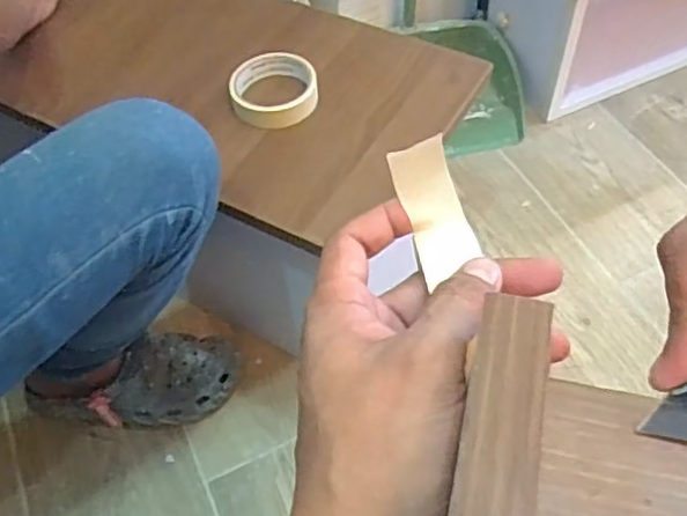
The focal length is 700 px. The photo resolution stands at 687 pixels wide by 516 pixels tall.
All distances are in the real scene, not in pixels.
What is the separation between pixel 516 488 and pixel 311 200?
50.5 centimetres

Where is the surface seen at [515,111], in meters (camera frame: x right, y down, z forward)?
(0.283, -0.241, 1.149)

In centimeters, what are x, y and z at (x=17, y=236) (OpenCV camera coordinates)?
(-22.8, -1.5, 48.7)

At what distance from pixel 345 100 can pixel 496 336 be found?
0.569m

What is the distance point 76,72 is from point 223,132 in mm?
217

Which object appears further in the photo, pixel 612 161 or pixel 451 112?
pixel 612 161

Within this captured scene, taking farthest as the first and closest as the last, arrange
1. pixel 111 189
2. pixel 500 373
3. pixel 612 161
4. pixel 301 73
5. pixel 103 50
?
1. pixel 612 161
2. pixel 103 50
3. pixel 301 73
4. pixel 111 189
5. pixel 500 373

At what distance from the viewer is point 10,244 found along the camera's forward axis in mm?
488

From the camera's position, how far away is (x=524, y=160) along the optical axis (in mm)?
1105

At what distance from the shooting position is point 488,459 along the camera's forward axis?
7.16 inches

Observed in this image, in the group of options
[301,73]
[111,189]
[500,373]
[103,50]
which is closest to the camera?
[500,373]

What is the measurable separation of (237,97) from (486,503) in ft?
2.006

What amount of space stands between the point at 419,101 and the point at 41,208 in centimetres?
41.2

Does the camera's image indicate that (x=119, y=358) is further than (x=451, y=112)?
Yes

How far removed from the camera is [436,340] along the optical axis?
0.225 m

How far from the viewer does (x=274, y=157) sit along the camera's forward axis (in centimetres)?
68.7

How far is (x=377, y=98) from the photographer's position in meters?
0.743

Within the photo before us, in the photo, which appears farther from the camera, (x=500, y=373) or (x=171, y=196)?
(x=171, y=196)

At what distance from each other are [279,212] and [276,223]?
0.014m

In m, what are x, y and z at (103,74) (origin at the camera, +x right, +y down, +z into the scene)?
(-0.271, -0.207, 0.786)

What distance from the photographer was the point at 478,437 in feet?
0.612

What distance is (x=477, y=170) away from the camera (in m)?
1.094

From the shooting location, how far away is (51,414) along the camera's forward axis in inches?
34.67
